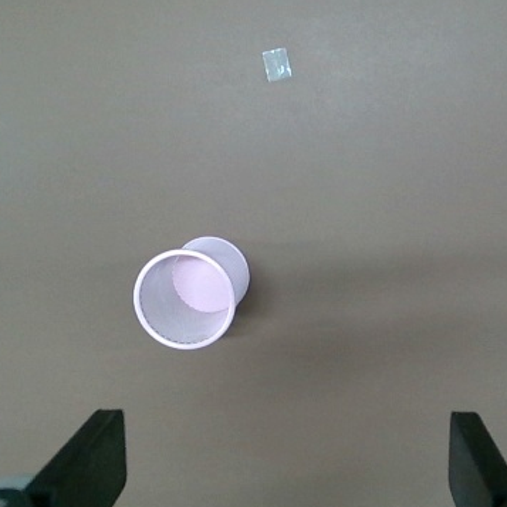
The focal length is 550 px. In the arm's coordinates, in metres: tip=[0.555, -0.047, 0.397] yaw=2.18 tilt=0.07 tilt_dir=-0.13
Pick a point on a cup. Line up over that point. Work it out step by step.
Cup: at (192, 287)
Going straight down, the gripper lands at: (333, 221)
Gap right in the image ~ -0.142 m
Gap up in the image ~ -0.061 m
Image right, in the arm's axes = (cos(yaw), sin(yaw)) = (cos(2.18), sin(2.18)) = (-0.572, 0.820)
Image up, in the arm's axes = (-sin(yaw), cos(yaw)) = (-0.820, -0.572)
Move = gap right * image right + gap up * image up = -0.142 * (-0.572, 0.820) + (-0.061) * (-0.820, -0.572) = (0.131, -0.082) m
Target = tip + move = (0.555, -0.047) + (0.131, -0.082) = (0.686, -0.129) m
Distance to move = sqrt(0.131**2 + (-0.082)**2) = 0.155 m
Lined up already (within 0.02 m)? 0.155 >= 0.02, so no
